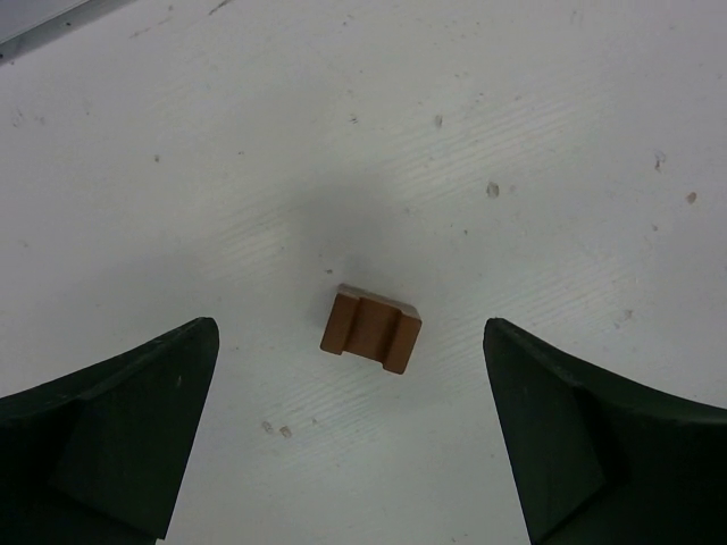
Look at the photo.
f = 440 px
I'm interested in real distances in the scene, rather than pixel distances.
Length of the straight line joining the spot at column 467, row 491 and the spot at column 576, row 87?

24.0 centimeters or so.

How far from the camera would you say the spot at column 198, row 441 is?

Roughly 26.2 centimeters from the viewpoint.

Now determine: the spot at column 576, row 87 or the spot at column 467, row 491, which is farther from the camera?

The spot at column 467, row 491 is further away.

What's the camera's distance to the spot at column 698, row 91?

It's roughly 23.4 centimeters from the lens.

What distance is the spot at column 212, row 513 from the camera at?

I'd say 27.1 centimeters.

